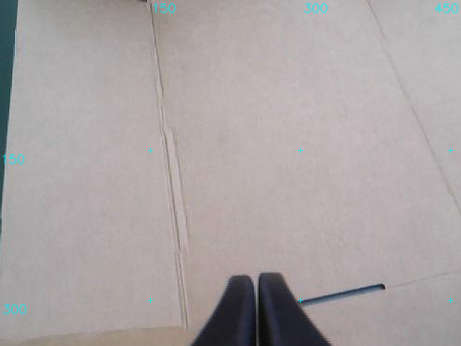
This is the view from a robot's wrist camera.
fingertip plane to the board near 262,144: 20.2 cm
